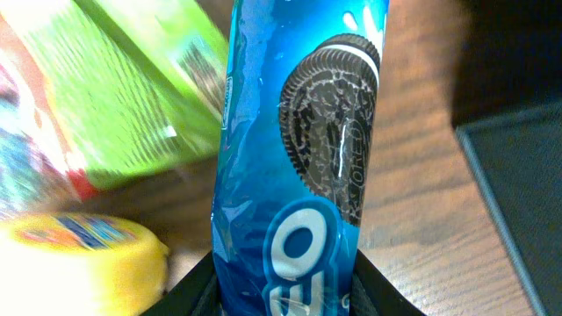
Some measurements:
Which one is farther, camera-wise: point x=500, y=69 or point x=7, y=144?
point x=500, y=69

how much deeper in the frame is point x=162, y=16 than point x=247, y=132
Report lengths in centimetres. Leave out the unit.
4

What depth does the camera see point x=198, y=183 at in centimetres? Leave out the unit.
13

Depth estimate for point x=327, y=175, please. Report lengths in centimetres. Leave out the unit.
7

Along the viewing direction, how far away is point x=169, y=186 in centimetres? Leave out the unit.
13

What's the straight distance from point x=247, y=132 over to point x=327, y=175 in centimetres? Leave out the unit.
2

